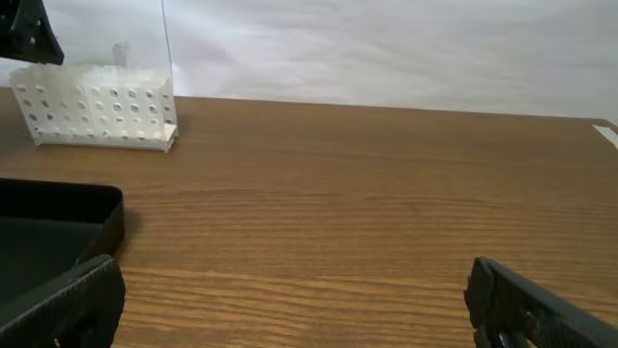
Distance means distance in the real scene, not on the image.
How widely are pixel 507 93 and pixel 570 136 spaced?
119 millimetres

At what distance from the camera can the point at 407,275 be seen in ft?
1.064

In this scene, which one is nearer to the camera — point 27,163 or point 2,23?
point 2,23

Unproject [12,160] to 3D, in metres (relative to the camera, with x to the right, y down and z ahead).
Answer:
(-0.364, -0.016, 0.419)

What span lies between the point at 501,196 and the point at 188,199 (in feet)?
1.205

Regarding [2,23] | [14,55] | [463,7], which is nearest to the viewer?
[2,23]

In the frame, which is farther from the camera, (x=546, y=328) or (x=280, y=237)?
(x=280, y=237)

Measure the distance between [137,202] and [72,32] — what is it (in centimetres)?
37.3

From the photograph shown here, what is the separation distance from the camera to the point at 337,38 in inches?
22.56

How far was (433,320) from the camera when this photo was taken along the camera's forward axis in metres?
0.288

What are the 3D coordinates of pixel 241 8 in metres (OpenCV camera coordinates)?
(-0.105, -0.257, 0.544)

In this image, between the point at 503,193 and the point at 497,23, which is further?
the point at 497,23

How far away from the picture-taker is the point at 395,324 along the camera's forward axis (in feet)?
0.925

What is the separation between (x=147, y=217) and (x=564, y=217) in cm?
45.6

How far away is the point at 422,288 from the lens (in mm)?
313

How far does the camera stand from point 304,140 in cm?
51.8

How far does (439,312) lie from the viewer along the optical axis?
0.294 metres

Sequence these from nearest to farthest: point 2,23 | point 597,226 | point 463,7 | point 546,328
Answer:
1. point 546,328
2. point 2,23
3. point 597,226
4. point 463,7

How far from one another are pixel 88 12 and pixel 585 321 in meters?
0.676

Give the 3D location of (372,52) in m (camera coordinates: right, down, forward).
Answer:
(0.103, -0.199, 0.587)

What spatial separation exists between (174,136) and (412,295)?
0.360 m

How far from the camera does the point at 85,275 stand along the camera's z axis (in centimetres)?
8.4

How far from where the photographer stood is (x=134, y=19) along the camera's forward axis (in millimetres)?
546
